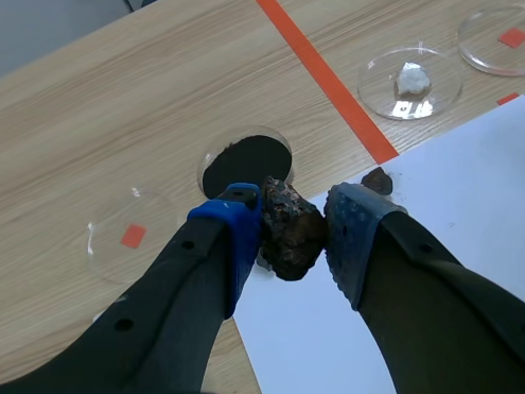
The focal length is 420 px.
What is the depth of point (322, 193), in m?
0.34
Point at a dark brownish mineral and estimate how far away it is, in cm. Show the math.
Position in the image: (291, 236)
Opposite edges: (262, 228), (328, 231)
Apparent span = √((328 − 262)² + (231 − 228)²) = 66 px
Real span ≈ 2.2 cm
Depth = focal length × real span ÷ apparent span = 420 × 2.2 ÷ 66 = 14.0 cm
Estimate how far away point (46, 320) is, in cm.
34.8
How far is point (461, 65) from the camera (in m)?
0.38
